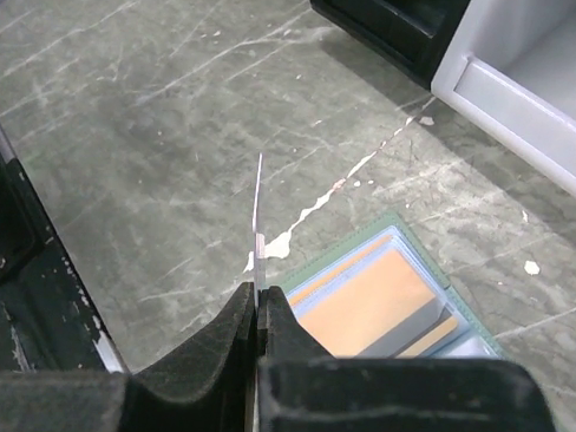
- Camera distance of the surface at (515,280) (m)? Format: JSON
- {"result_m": 0.246}
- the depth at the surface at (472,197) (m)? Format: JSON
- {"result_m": 0.272}
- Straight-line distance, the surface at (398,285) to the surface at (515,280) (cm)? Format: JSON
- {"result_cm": 6.1}
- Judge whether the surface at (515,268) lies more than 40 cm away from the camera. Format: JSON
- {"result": false}
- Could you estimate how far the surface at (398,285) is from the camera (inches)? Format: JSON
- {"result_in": 10.0}
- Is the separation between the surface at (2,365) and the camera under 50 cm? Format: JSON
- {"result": true}
